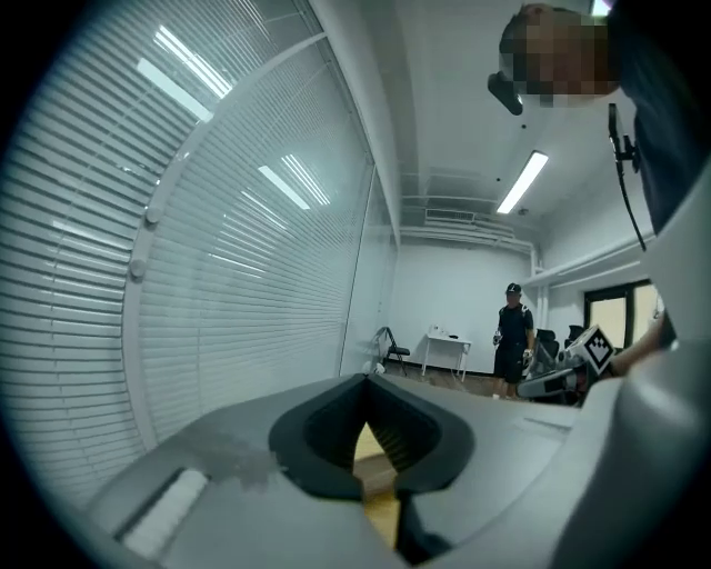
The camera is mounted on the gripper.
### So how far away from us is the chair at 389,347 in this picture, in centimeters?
Close to 290.1 cm.

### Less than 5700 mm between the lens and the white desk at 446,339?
Yes.

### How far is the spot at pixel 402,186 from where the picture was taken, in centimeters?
Estimated at 273.2 cm.

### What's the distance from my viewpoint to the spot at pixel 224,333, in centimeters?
It's 36.5 cm away.

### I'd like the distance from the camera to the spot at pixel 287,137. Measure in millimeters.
Roughly 438 mm from the viewpoint.

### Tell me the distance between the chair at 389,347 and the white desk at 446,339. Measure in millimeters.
~1012 mm

